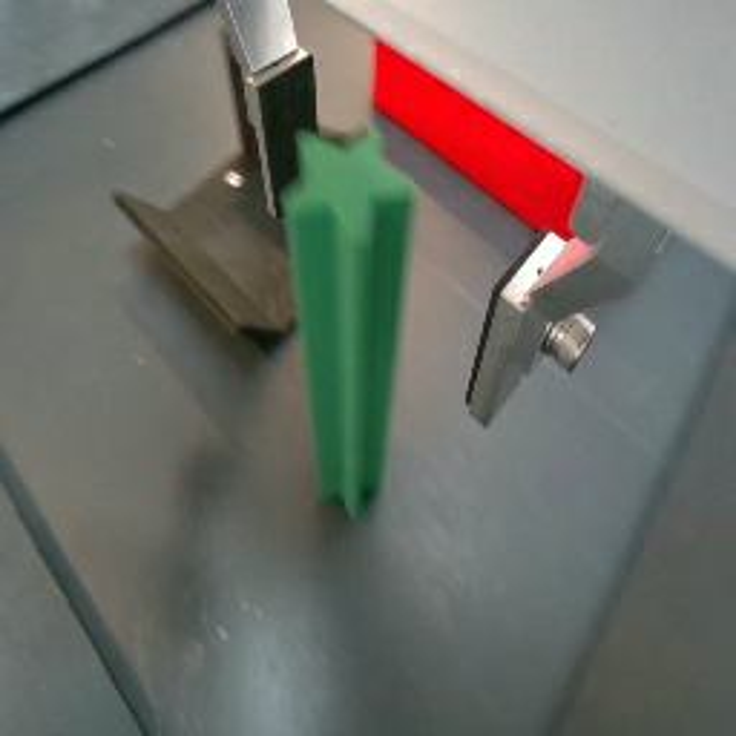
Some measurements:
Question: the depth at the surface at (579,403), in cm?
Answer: Maybe 26.6 centimeters.

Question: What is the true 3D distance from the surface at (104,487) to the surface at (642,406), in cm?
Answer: Straight line: 30.9 centimeters.

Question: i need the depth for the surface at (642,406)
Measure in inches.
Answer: Around 10.5 inches.

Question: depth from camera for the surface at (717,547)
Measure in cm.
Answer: The camera is 20.0 centimeters from the surface at (717,547).

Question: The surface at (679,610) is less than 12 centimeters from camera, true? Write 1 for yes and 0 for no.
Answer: 0

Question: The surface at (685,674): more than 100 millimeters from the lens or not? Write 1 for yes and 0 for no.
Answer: 1

